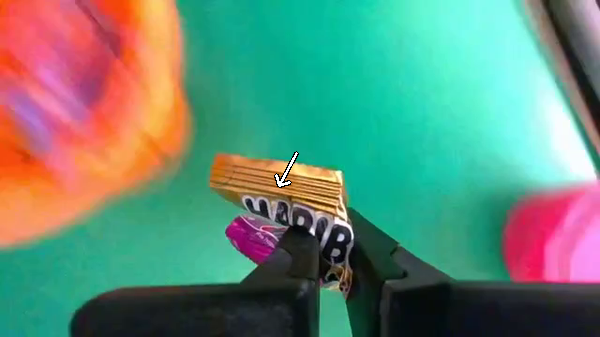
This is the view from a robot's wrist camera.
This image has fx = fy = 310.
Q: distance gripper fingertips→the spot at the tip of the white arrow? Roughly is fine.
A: 3 centimetres.
